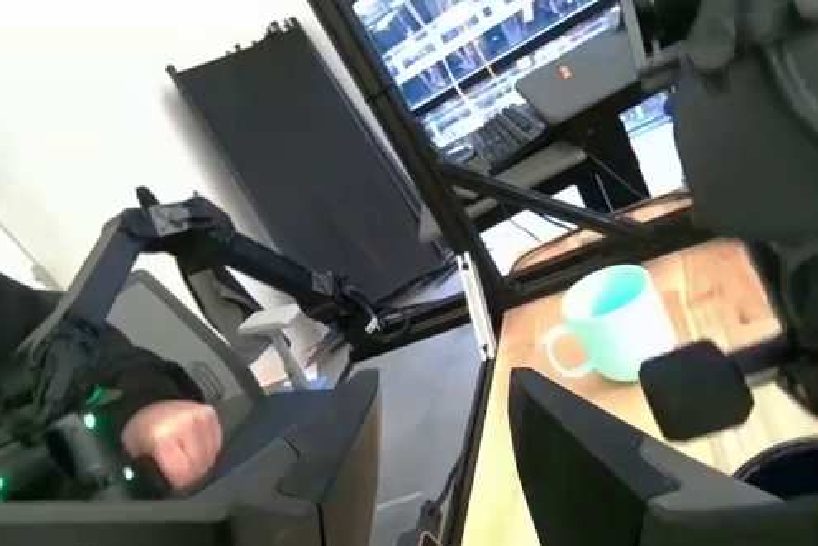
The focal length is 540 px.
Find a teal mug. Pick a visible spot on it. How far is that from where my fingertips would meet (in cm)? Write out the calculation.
Where the fingertips would meet: at (453, 392), depth ≈ 10.9 cm
Teal mug: at (615, 315), depth ≈ 49.2 cm
Forward = object depth − fingertip depth = 49.2 − 10.9 = 38.3 cm
Right of the fingertips ≈ 18.6 cm
Down from the fingertips ≈ -0.5 cm
Distance = √(forward² + right² + down²) = √(38.3² + 18.6² + (-0.5)²) = 42.6 cm
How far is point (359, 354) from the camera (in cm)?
93.6
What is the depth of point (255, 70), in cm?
336.8
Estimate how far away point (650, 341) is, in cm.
51.0
